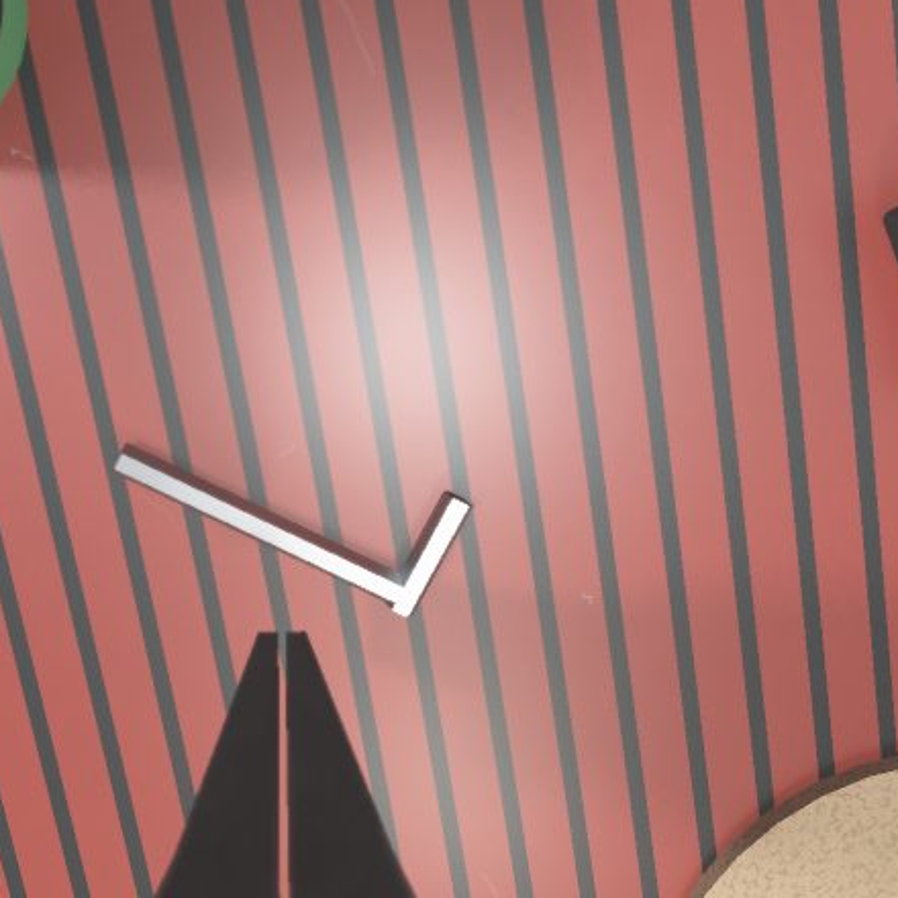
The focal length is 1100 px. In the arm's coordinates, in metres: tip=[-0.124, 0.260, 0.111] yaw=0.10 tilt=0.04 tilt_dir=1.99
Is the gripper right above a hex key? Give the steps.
Hex key: at (303, 539)
Spot straight below the gripper: (283, 602)
Offset right in the picture ~ 0.003 m
Offset up in the picture ~ 0.014 m
Picture right, in the arm's axes = (cos(yaw), sin(yaw)) = (cos(0.10), sin(0.10)) = (0.995, 0.100)
Picture up, in the arm's axes = (-sin(yaw), cos(yaw)) = (-0.100, 0.995)
Move = offset right * picture right + offset up * picture up = 0.003 * (0.995, 0.100) + 0.014 * (-0.100, 0.995) = (0.002, 0.014) m
New position = tip + move = (-0.124, 0.260) + (0.002, 0.014) = (-0.122, 0.274) m
Distance to move = sqrt(0.002**2 + 0.014**2) = 0.014 m
Lined up (within 0.02 m)? 0.014 < 0.02, so yes
